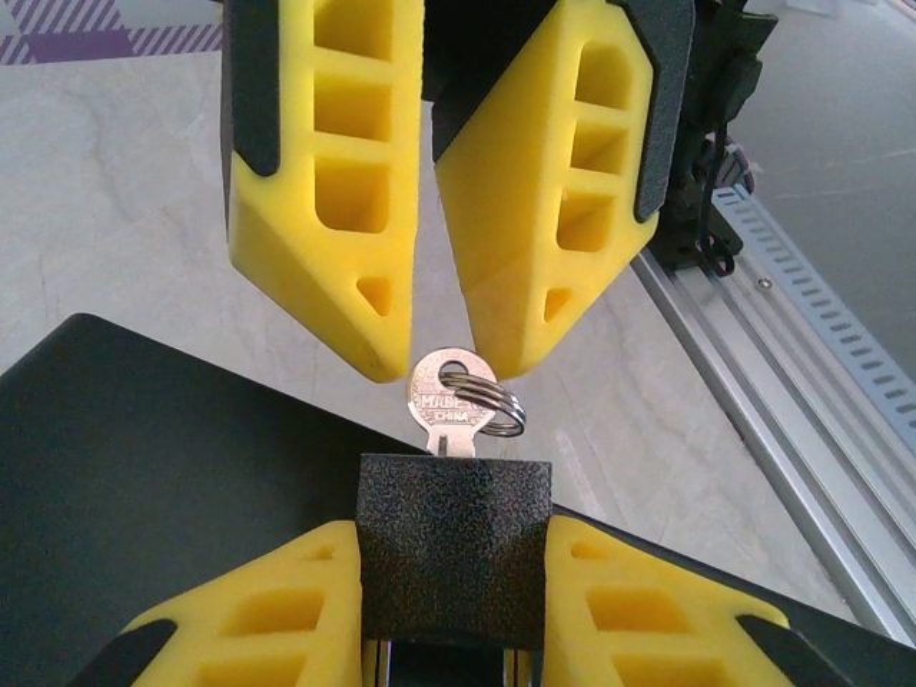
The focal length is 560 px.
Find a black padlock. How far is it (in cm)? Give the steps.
Pixel: (454, 574)
Opposite edges: (446, 643), (457, 459)
Apparent size = √((457 − 446)² + (643 − 459)²) = 184 px
Real size ≈ 2.6 cm
Distance from the camera = focal length × real size ÷ apparent size = 560 × 2.6 ÷ 184 = 7.9 cm
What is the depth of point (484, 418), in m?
0.097
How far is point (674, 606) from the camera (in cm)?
6.7
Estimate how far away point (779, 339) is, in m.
0.385
